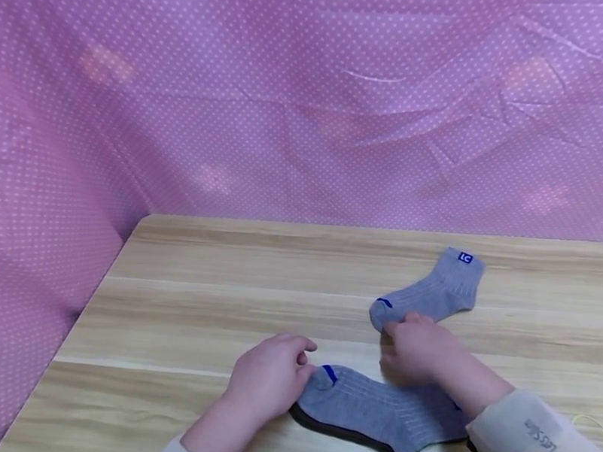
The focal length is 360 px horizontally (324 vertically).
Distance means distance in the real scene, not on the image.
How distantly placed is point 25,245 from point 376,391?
0.540 metres

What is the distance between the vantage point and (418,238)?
2.382ft

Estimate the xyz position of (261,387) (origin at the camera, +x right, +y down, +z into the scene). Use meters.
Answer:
(-0.043, 0.195, 0.396)

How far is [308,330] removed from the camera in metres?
0.597

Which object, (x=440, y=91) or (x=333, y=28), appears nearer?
(x=333, y=28)

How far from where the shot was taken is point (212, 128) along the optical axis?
2.017 feet

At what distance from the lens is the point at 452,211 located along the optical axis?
0.696 metres

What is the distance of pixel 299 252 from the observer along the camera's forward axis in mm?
712

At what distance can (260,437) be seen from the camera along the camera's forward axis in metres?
0.504

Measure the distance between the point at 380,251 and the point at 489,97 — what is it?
345 millimetres

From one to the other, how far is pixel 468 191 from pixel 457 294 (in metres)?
0.210

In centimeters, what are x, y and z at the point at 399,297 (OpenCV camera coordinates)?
(17.2, 13.9, 62.2)

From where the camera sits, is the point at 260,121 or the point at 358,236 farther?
the point at 358,236

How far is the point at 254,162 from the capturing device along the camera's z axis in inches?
26.32

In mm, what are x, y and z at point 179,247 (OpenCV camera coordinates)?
(-242, 48, 737)

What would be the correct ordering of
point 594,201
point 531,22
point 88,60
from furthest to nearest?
point 594,201
point 88,60
point 531,22

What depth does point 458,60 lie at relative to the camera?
0.484 meters

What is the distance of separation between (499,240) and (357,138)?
0.383 meters

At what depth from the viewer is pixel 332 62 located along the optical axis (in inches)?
19.29

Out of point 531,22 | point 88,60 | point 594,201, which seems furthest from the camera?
point 594,201

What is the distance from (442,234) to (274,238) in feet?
1.141

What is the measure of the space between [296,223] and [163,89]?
14.50 inches

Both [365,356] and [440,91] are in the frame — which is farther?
[365,356]
